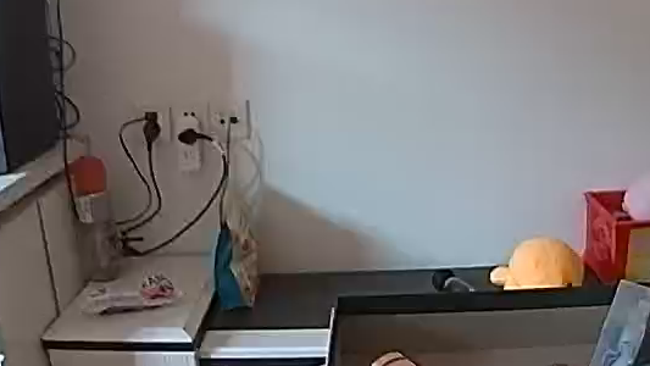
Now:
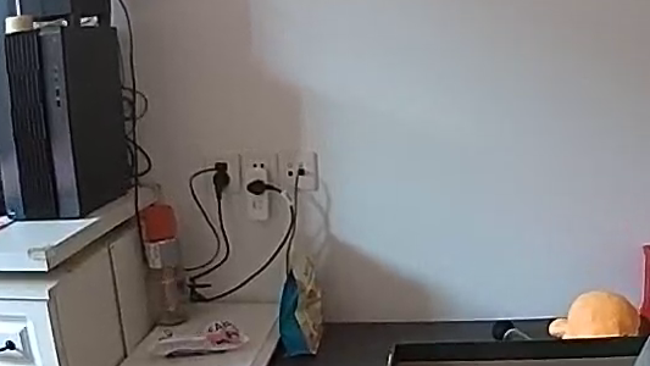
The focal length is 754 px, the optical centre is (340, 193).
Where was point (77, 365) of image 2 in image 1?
[9, 326]
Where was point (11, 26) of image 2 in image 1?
out of view
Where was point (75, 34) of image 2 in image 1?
out of view
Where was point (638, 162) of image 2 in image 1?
[579, 108]
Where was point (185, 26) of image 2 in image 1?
out of view
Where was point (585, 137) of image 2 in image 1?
[525, 82]
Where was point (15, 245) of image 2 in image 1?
out of view
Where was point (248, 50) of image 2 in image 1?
out of view
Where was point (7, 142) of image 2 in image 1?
out of view
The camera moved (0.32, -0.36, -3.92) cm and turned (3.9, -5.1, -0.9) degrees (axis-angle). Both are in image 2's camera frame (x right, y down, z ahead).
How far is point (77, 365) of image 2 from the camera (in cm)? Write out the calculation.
Same point in image 1: (9, 326)
Lens distortion: too large to triangulate
Depth by eye ≈ 125.0 cm
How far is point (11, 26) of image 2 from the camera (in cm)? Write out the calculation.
Same point in image 1: out of view, so can't triangulate
Depth by eye ≈ 131.2 cm
